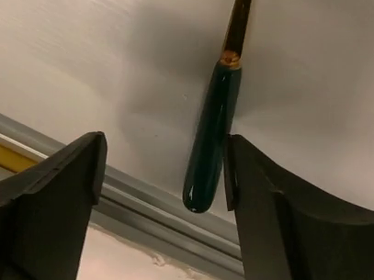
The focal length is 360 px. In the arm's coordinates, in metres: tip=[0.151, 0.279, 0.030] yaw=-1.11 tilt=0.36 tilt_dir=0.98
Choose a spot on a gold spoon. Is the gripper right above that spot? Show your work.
Gold spoon: at (222, 122)
Going straight down, the gripper lands at: (171, 116)
Offset right in the picture ≈ 0.024 m
Offset up in the picture ≈ 0.005 m
Picture right, in the arm's axes = (cos(yaw), sin(yaw)) = (cos(-1.11), sin(-1.11)) = (0.445, -0.896)
Picture up, in the arm's axes = (-sin(yaw), cos(yaw)) = (0.896, 0.445)
Move = offset right · picture right + offset up · picture up = 0.024 · (0.445, -0.896) + 0.005 · (0.896, 0.445) = (0.015, -0.019) m
Goal = tip + move = (0.151, 0.279) + (0.015, -0.019) = (0.166, 0.260) m
Length of the move = √(0.015² + (-0.019)²) = 0.024 m
Lined up (within 0.02 m)? 0.024 ≥ 0.02, so no
